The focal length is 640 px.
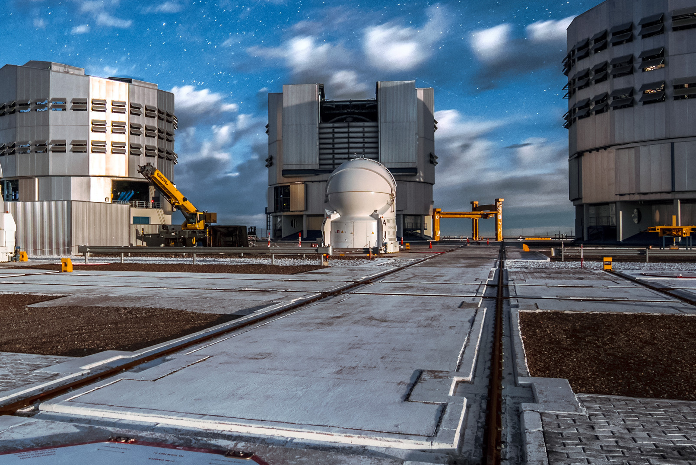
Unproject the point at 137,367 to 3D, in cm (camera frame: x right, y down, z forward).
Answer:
(-223, 139, 640)

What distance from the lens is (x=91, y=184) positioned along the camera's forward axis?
176 feet

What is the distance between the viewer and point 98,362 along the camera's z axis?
634 centimetres

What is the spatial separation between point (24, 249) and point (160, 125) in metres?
22.8

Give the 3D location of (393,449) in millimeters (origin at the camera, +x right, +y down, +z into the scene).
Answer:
(241, 1387, 4254)

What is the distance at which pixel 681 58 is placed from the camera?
45218 mm

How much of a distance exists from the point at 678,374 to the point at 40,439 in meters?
6.24

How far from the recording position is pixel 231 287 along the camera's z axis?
1647 cm

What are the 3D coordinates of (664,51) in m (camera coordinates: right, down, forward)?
(20.42, -12.15, 45.97)

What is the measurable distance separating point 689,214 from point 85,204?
1604 inches

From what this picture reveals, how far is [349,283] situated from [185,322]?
8.05 meters

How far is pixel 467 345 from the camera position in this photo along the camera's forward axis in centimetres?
847

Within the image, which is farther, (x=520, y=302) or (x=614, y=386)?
(x=520, y=302)

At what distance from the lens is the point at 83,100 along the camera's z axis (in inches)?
2099

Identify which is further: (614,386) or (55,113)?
(55,113)

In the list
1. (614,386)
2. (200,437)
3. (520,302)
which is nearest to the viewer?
(200,437)

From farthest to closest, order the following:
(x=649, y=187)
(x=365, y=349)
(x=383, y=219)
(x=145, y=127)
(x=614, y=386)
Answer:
(x=145, y=127)
(x=649, y=187)
(x=383, y=219)
(x=365, y=349)
(x=614, y=386)

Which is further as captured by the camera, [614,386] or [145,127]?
[145,127]

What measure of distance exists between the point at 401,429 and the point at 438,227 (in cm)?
5771

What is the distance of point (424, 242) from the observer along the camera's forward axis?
63.1 metres

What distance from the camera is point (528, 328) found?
34.4 ft

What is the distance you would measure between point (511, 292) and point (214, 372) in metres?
11.5

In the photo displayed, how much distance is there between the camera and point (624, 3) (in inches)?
1901
